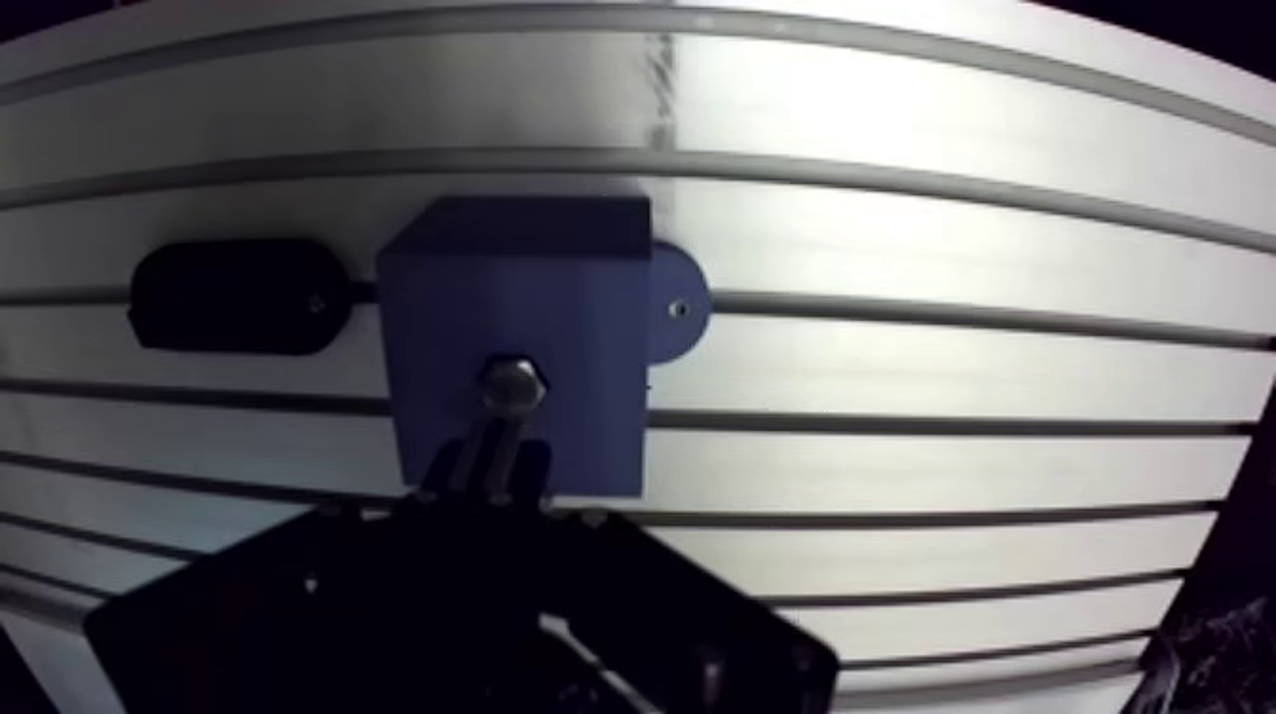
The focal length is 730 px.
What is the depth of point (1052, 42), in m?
0.211
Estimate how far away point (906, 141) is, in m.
0.232
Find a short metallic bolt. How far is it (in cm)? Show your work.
Location: (511, 380)
Edge pixels: (483, 388), (545, 388)
Size in pixels = 545 − 483 = 62 px
True size ≈ 1.7 cm
Distance from the camera = focal length × true size / size in pixels = 730 × 1.7 / 62 = 20.0 cm
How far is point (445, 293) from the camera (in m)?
0.189
